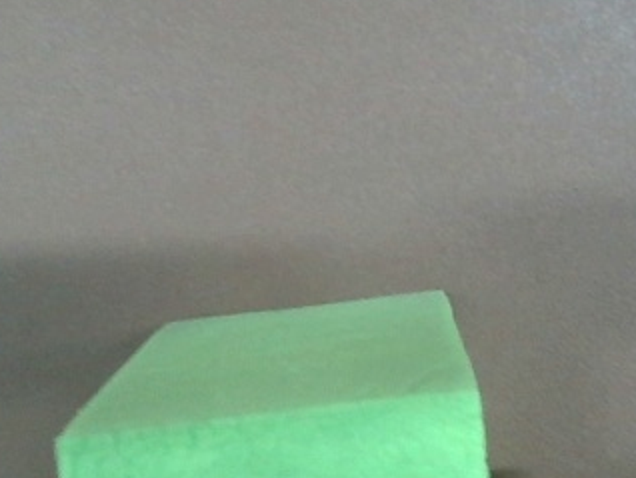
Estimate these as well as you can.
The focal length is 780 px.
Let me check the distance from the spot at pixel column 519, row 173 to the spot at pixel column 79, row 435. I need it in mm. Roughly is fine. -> about 98 millimeters
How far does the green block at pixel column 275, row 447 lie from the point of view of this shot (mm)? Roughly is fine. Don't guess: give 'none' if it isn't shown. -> about 113 millimeters
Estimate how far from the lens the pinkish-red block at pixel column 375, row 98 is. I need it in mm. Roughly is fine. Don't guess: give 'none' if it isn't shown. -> none
